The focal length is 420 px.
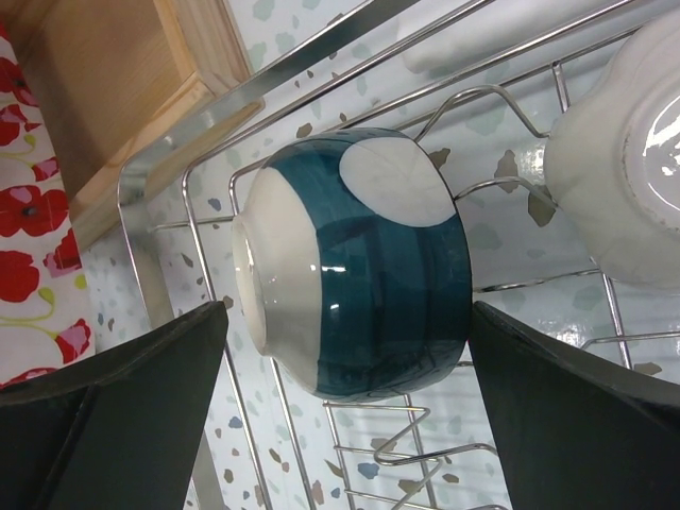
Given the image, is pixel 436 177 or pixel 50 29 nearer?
pixel 436 177

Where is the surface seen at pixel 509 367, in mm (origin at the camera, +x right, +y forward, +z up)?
(42, 110, -28)

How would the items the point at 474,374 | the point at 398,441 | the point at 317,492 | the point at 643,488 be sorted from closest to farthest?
the point at 643,488 < the point at 474,374 < the point at 398,441 < the point at 317,492

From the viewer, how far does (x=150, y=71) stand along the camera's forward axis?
341 millimetres

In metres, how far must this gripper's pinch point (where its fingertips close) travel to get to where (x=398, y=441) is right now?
0.16

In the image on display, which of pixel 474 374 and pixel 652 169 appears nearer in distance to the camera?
pixel 652 169

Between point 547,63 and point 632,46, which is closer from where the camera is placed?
point 632,46

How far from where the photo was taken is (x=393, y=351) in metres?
0.13

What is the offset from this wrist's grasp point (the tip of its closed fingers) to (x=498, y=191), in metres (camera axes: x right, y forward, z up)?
(0.078, 0.063, 0.053)

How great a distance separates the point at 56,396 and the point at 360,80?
0.23 m

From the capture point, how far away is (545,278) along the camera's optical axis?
0.680ft

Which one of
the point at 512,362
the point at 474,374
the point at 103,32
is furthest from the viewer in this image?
the point at 103,32

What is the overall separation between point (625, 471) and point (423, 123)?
196mm

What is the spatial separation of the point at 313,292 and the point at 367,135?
62 mm

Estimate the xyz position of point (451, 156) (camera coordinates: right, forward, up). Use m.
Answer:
(0.055, 0.223, 0.056)

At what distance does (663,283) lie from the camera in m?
0.14

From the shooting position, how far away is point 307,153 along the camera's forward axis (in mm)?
142

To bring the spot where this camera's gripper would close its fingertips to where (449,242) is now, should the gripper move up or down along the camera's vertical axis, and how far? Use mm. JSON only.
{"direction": "up", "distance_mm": 24}

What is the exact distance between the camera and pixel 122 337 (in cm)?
44.8

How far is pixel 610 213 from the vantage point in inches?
5.25

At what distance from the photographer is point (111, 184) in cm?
32.0

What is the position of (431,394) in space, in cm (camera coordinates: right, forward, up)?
(5.1, 25.3, -8.1)

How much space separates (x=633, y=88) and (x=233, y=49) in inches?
9.53

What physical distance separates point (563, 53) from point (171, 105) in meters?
0.22

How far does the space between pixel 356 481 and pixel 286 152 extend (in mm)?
249

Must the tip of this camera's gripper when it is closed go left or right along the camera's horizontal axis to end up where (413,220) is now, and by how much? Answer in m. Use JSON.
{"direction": "right", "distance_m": 0.022}

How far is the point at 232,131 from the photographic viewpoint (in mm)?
306
